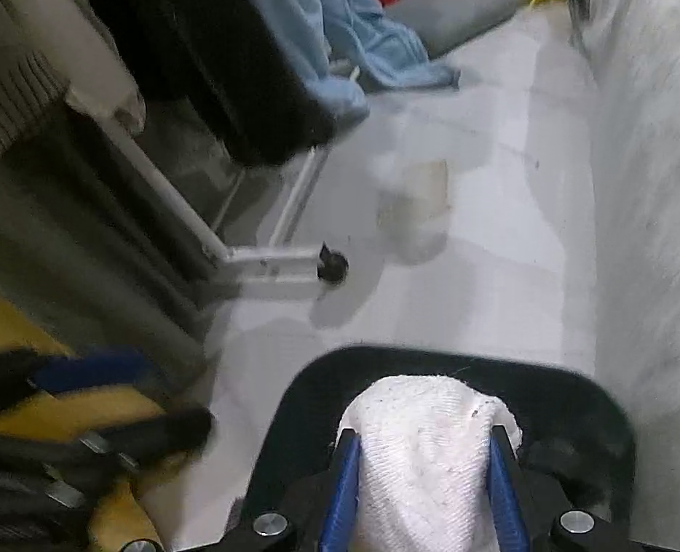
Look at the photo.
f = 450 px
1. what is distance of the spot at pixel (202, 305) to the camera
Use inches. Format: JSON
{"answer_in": 32}
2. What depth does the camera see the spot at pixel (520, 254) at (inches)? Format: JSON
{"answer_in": 23}
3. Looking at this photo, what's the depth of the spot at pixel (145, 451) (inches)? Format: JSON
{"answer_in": 5}
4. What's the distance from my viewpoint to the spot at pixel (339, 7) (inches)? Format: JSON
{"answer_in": 36}
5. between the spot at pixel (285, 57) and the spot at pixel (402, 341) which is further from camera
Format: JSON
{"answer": "spot at pixel (402, 341)"}
